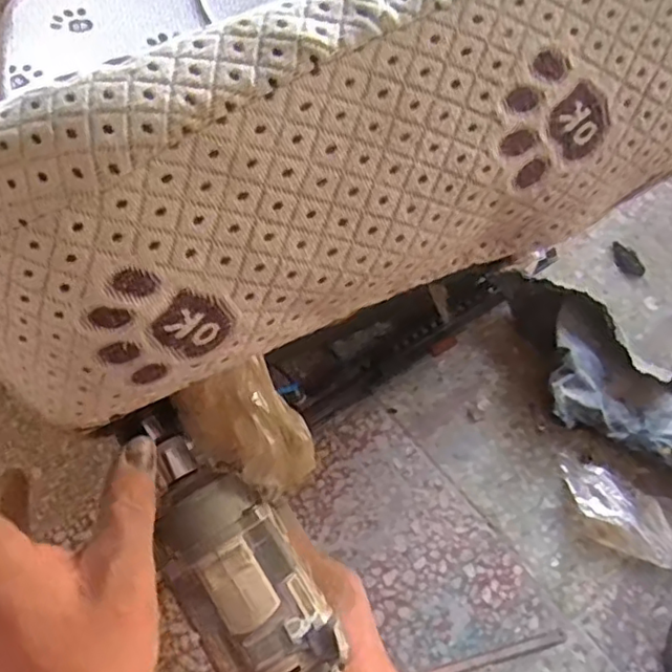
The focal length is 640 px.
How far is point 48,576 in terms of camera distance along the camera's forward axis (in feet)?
0.893

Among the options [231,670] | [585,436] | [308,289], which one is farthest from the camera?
[585,436]

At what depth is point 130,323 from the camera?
238 millimetres

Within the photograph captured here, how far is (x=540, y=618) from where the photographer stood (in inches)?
24.19

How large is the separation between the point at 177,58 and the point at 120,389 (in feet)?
0.412

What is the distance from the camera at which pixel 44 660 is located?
0.258 meters

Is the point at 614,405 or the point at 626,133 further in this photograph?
the point at 614,405

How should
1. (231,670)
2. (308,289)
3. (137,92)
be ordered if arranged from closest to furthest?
1. (137,92)
2. (308,289)
3. (231,670)

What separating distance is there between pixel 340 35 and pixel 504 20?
0.066 m

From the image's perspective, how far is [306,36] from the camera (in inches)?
8.83

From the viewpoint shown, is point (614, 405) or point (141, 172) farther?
point (614, 405)

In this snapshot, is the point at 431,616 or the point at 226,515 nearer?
the point at 226,515

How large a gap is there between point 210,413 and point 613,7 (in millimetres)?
255

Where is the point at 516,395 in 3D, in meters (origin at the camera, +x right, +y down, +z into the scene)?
(0.198, 0.066, 0.705)

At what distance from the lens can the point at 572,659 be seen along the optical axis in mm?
599

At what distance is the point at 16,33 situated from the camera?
2.581 feet

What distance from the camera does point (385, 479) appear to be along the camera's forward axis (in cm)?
66.9

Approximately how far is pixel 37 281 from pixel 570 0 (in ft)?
0.743

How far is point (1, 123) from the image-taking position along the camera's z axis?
223 millimetres

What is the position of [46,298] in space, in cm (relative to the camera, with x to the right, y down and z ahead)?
(-10.4, -1.4, 23.3)

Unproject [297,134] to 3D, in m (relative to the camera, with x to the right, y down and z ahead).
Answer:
(-0.014, -0.072, 0.231)

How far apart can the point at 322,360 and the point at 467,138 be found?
0.494 meters

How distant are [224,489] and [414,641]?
370 millimetres
